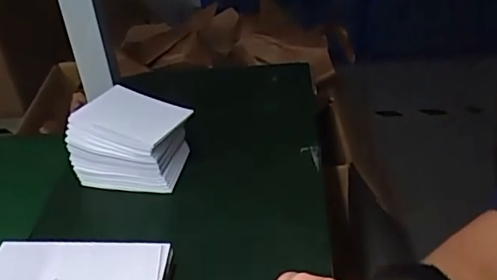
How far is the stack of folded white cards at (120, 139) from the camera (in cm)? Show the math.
Edges: (64, 140), (186, 140)
True span ≈ 13.6 cm
Span in the image = 186 − 64 = 122 px
Focal length ≈ 530 px
Distance from the camera = focal length × true span ÷ span in the image = 530 × 13.6 ÷ 122 = 59.1 cm
